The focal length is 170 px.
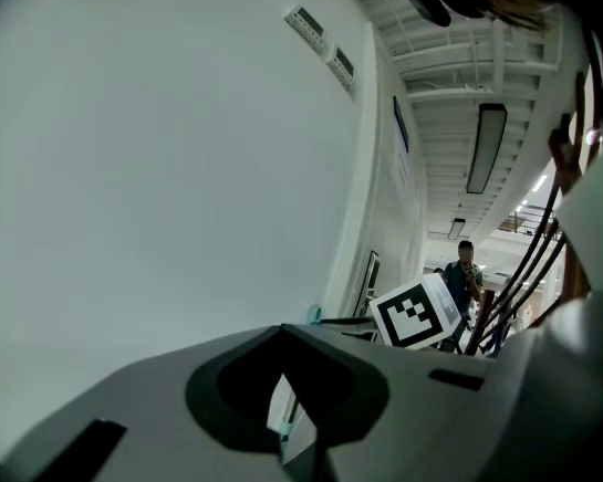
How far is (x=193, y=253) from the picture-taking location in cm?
12.7

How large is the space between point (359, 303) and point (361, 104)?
50.5 centimetres

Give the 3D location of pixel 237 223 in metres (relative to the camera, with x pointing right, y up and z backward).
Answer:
(-0.063, 0.017, -0.156)

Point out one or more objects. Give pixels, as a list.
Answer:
- person [466, 274]
- long ceiling lamp [484, 147]

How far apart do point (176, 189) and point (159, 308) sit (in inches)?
4.09

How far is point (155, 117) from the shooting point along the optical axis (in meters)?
0.084

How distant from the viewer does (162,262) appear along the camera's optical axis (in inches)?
4.24

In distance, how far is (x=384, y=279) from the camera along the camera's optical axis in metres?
0.623

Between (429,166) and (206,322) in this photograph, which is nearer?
(206,322)

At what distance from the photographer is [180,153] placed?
0.106 m

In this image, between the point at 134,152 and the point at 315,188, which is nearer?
the point at 134,152

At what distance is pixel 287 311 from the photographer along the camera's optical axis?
231mm

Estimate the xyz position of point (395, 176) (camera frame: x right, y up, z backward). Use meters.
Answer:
(0.351, 0.237, -0.565)

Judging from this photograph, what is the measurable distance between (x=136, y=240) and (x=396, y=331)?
0.248 meters

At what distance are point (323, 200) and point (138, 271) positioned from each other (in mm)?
245

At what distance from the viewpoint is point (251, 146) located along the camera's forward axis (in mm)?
154

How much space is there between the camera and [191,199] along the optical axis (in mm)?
120
